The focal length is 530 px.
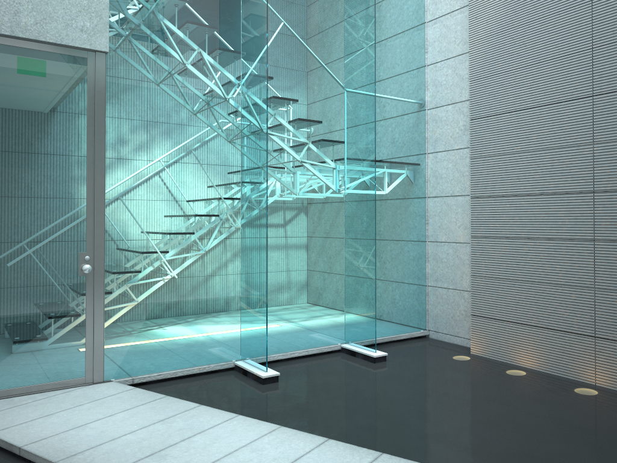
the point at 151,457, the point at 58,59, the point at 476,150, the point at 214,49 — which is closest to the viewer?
the point at 151,457

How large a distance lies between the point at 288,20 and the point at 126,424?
9.84 ft

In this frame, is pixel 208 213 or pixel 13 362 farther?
pixel 208 213

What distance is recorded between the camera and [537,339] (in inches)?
148

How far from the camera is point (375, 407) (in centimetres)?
301

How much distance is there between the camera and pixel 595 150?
11.3 feet

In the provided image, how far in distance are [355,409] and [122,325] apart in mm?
1539

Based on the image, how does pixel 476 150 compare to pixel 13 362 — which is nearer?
pixel 13 362

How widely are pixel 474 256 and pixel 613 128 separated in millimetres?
1381

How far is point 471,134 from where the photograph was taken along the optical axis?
14.0 ft

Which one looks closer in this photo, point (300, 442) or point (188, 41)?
point (300, 442)

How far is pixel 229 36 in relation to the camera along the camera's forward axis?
12.5 feet

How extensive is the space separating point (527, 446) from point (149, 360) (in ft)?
7.47

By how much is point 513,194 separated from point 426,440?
6.80 feet

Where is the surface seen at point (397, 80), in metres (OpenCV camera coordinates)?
(0.78, -1.17, 4.71)

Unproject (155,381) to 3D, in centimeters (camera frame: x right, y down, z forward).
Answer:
(-100, 110, 349)

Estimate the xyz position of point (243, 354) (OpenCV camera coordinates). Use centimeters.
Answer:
(-46, 100, 378)

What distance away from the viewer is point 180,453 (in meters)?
2.28

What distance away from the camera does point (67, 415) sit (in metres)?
2.73

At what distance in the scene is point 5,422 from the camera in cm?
264

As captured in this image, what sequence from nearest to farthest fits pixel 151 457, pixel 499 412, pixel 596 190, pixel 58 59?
pixel 151 457 → pixel 499 412 → pixel 58 59 → pixel 596 190

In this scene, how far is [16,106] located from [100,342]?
1.48 meters

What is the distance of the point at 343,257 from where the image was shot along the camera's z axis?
4.35 meters
